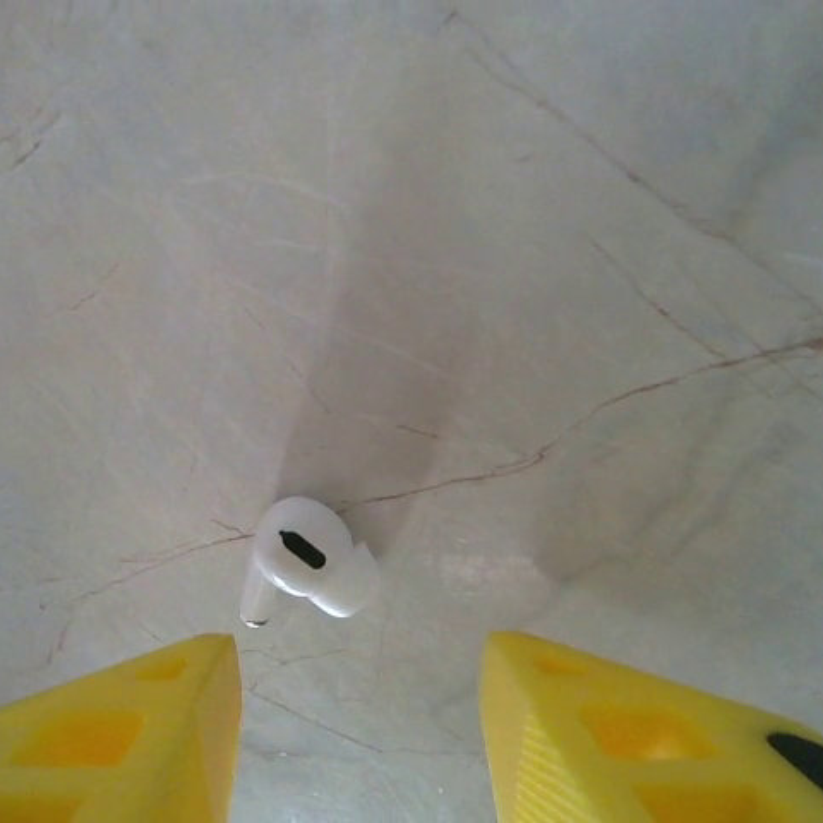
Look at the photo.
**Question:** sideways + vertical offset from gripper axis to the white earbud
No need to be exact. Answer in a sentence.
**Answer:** To point right at the white earbud, I need to shift 8 millimetres to the left and 1 millimetre up.

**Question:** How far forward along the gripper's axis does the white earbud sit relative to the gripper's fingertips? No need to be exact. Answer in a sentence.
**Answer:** The axial distance from the jaws to the white earbud is 24 millimetres.

